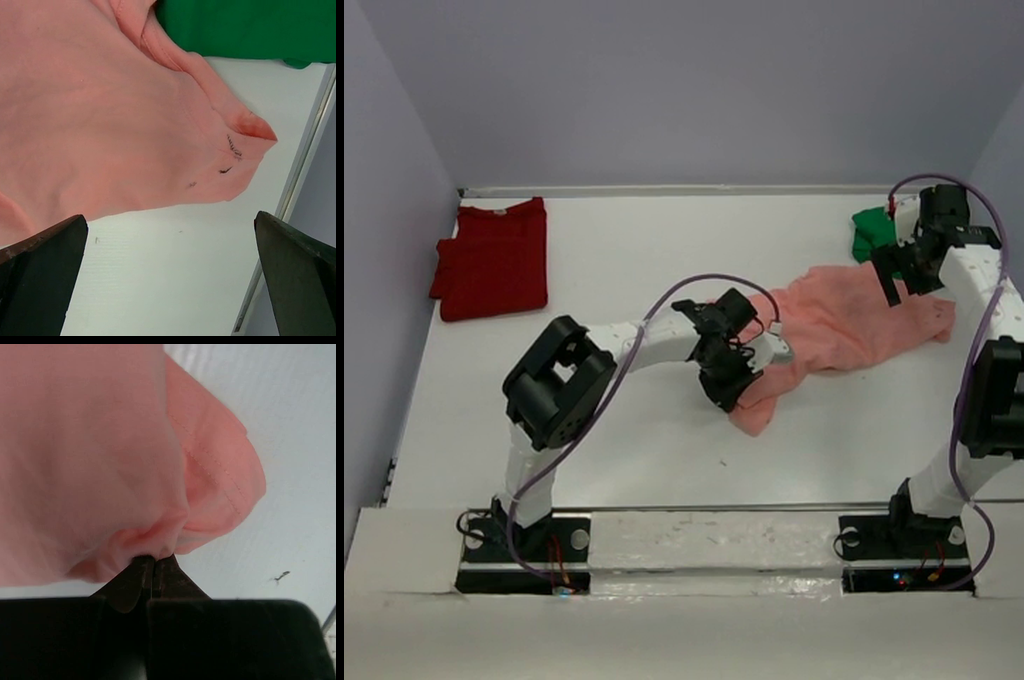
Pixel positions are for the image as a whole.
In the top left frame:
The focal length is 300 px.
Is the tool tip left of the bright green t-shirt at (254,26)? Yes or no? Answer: Yes
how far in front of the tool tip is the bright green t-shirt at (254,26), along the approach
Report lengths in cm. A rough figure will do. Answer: 16 centimeters
